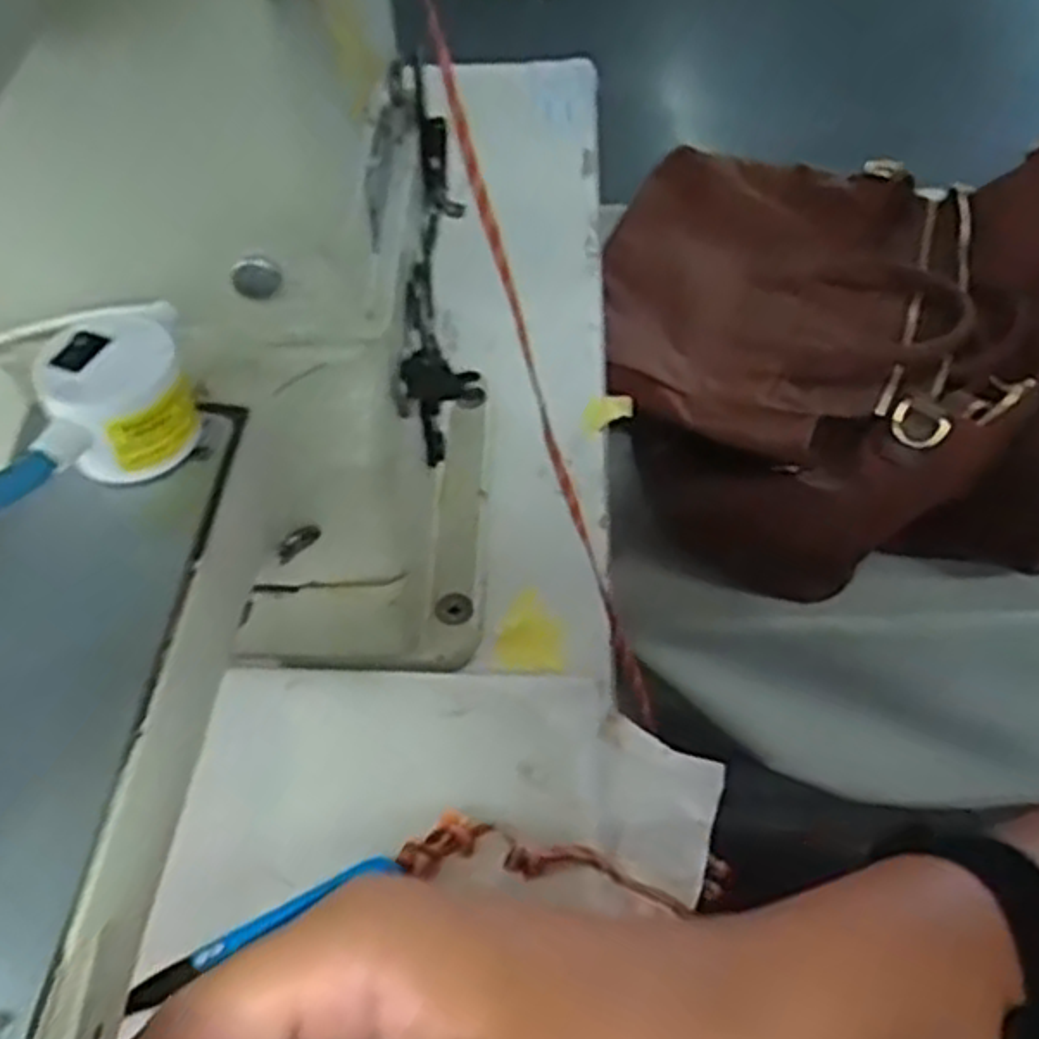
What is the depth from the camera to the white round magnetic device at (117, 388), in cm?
28.8
